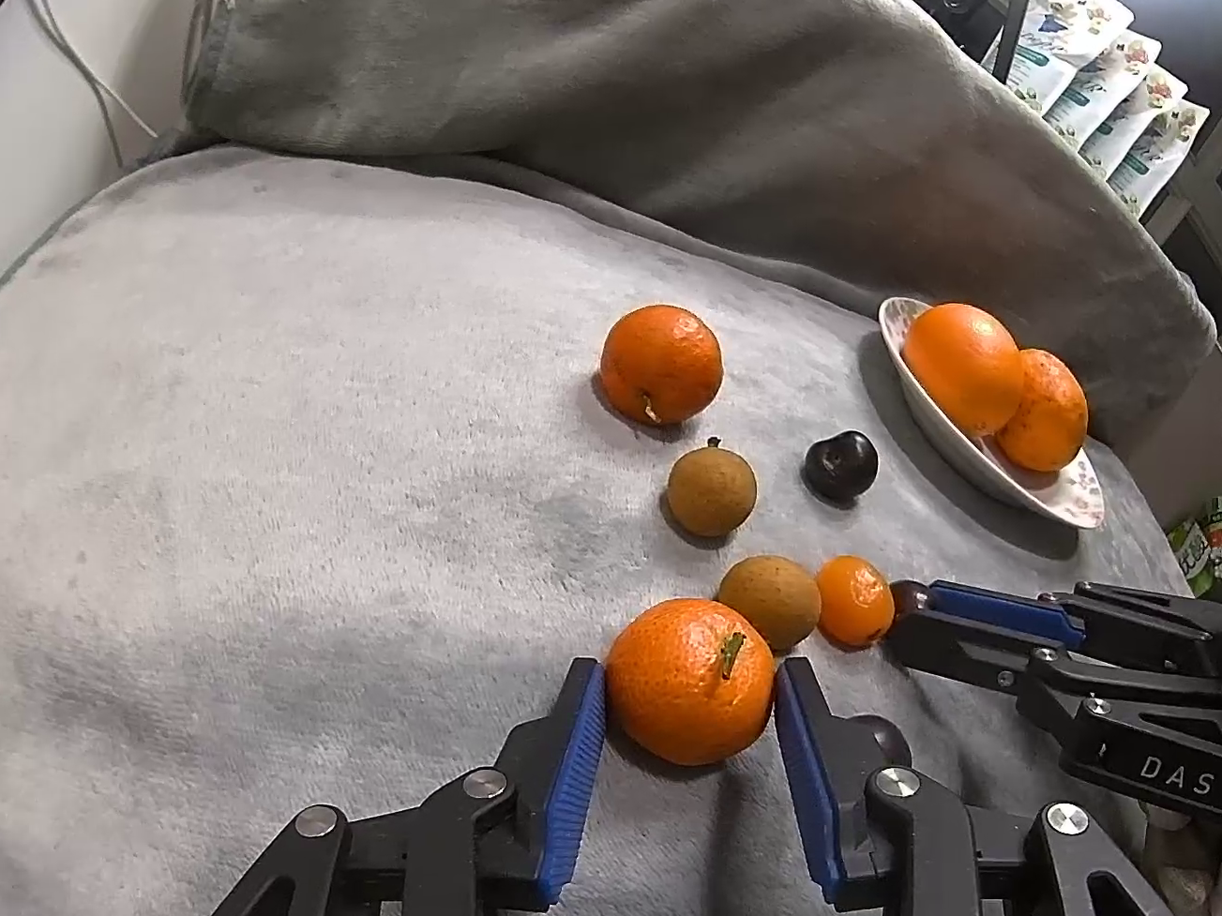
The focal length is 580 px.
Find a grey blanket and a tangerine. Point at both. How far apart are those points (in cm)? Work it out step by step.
Grey blanket: pixel (233, 464), depth ≈ 11.6 cm
Tangerine: pixel (689, 683), depth ≈ 10.7 cm
Difference in the image plane ≈ 12.9 cm
Depth difference = 11.6 - 10.7 = 0.9 cm
Total distance = √(difference in the image plane² + depth difference²) = √(12.9² + 0.9²) = 12.9 cm
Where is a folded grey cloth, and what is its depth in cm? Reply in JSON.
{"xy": [608, 43], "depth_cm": 20.6}
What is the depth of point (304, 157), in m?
0.214
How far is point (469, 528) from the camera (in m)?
0.140
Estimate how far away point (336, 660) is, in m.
0.104
